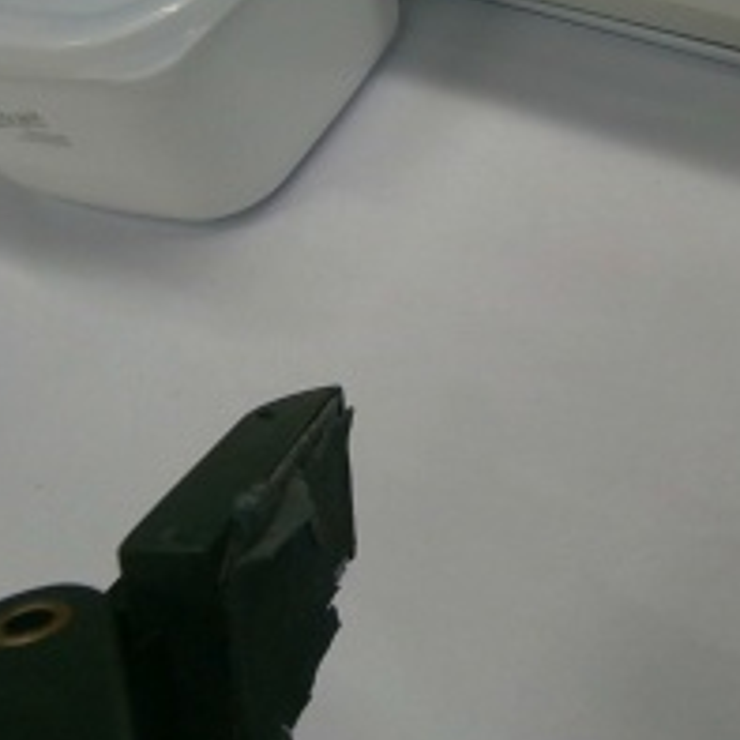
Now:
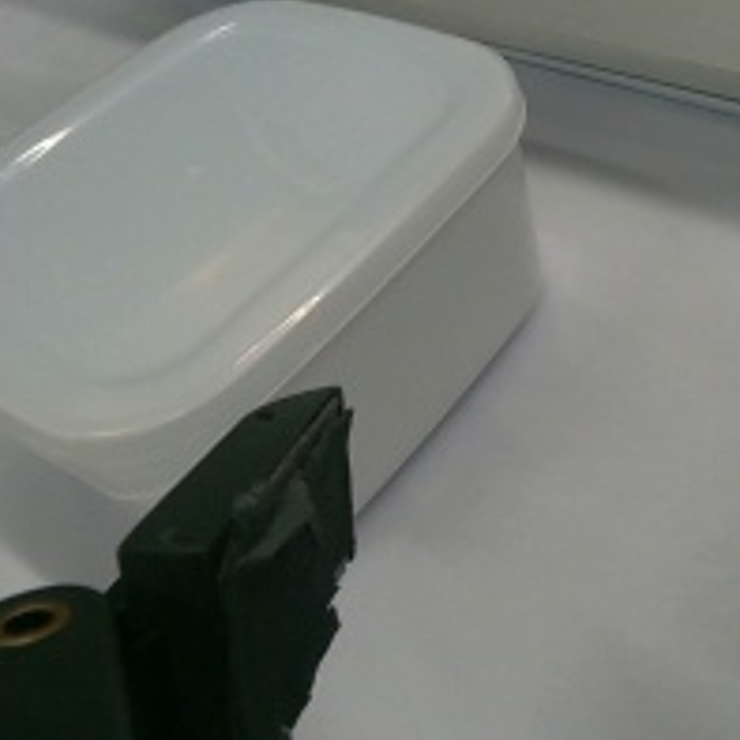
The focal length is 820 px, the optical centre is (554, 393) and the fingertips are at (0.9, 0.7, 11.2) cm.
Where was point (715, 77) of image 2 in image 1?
[703, 20]
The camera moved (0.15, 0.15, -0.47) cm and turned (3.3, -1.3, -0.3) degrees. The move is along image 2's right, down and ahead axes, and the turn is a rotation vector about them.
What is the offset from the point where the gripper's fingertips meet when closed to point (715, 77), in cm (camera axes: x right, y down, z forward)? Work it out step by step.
In image 1: (703, 20)
Lens distortion: small
Without the rotation = (703, 20) rotated by (-3.3, 1.3, 0.3) degrees = (720, 75)
Shift in x = 720 - 715 = 5 px, too small to triangulate
Estimated depth ≈ 25.2 cm
Right of the camera = (x - centre x) · depth / focal length = (715 - 554) · 25.2 / 820 = 4.9 cm
Down from the camera = (y - centre y) · depth / focal length = (77 - 393) · 25.2 / 820 = -9.7 cm
Offset = (right, down, depth) - fingertips = (4.9, -9.7, 25.2) - (0.9, 0.7, 11.2) = (4.0, -10.4, 14.0) cm
Between the fingers? no
